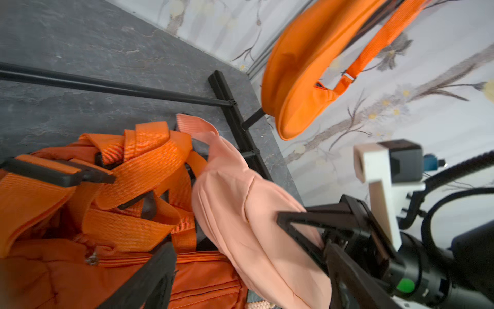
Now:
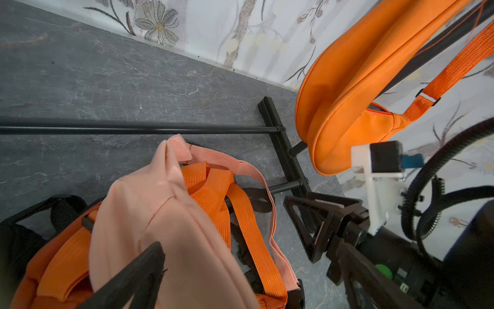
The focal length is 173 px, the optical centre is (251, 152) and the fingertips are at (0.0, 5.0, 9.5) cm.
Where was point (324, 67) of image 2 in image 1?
[292, 36]
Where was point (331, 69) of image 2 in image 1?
[298, 39]
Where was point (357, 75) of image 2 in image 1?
[319, 47]
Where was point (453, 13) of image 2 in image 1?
[381, 2]
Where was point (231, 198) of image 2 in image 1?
[192, 166]
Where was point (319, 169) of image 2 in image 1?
[282, 132]
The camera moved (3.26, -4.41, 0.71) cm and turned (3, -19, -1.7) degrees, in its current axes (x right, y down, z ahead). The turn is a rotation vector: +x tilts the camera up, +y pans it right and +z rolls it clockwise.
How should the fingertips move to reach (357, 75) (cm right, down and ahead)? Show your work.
Same point in image 1: (319, 47)
Lens distortion: small, but non-square pixels can throw off triangulation
Depth by eye ~ 18.2 cm
Right of the camera ~ 11.2 cm
Down from the camera ~ -7.6 cm
Offset = (right, down, depth) - fingertips = (11.2, -7.6, 18.2) - (0.0, 5.0, 9.5) = (11.2, -12.6, 8.7) cm
If I closed now, would that point be between the fingertips? no
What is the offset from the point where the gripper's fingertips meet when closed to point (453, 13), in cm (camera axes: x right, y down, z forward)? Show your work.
Same point in image 1: (381, 2)
Lens distortion: small, but non-square pixels can throw off triangulation
Depth by eye ~ 14.7 cm
Right of the camera ~ 17.3 cm
Down from the camera ~ -11.2 cm
Offset = (right, down, depth) - fingertips = (17.3, -11.2, 14.7) - (0.0, 5.0, 9.5) = (17.3, -16.2, 5.2) cm
If I closed now, would that point be between the fingertips? no
